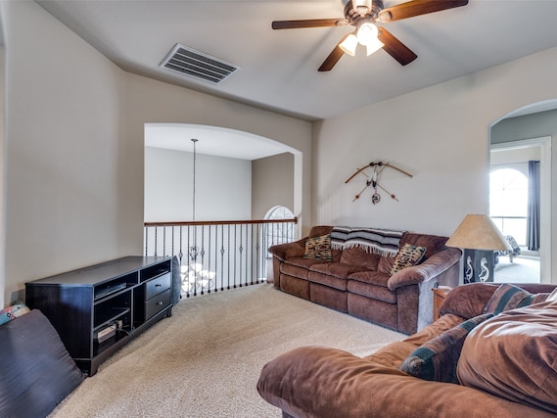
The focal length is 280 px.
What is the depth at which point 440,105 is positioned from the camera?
10.6ft

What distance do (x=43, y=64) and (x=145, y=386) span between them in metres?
2.51

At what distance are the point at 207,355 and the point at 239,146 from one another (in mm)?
4874

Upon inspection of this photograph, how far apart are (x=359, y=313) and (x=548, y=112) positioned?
355 centimetres

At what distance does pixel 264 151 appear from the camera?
676 cm

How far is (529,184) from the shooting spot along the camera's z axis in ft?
21.0

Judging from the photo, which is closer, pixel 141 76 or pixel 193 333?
pixel 193 333

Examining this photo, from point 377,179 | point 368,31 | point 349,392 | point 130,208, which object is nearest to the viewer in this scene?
point 349,392

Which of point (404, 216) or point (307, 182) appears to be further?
point (307, 182)

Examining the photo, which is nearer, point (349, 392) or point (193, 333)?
point (349, 392)

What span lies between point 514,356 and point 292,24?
6.75 feet

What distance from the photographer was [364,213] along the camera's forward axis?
162 inches

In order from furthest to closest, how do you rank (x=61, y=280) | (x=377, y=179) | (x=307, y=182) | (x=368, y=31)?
1. (x=307, y=182)
2. (x=377, y=179)
3. (x=61, y=280)
4. (x=368, y=31)

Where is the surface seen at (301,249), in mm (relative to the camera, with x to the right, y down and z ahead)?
(370, 614, 4225)

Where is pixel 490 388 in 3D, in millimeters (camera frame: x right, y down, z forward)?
(504, 424, 632)

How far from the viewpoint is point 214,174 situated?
7473 mm

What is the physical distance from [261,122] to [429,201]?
264 cm

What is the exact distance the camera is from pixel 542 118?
346 cm

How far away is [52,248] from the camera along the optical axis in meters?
2.30

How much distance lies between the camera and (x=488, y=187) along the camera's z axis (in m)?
2.86

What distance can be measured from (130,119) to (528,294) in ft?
12.5

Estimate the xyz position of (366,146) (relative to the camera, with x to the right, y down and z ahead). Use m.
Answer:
(1.33, -0.94, 4.10)

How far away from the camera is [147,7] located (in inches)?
84.0
